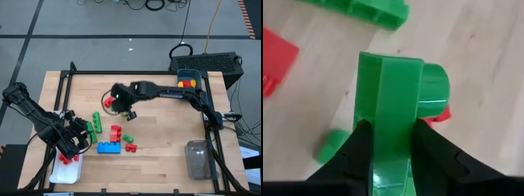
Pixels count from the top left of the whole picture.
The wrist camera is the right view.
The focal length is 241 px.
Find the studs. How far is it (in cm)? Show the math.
Location: (432, 89)
Opposite edges: (431, 117), (438, 65)
Span in the image = sqrt((438 - 431)^2 + (117 - 65)^2) = 52 px
Actual span ≈ 2.4 cm
Depth = focal length * actual span / span in the image = 241 * 2.4 / 52 = 11.1 cm
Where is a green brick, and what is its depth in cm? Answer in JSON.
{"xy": [388, 105], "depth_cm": 9.4}
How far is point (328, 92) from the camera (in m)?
0.268
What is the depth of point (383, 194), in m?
0.099
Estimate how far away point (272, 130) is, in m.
0.248
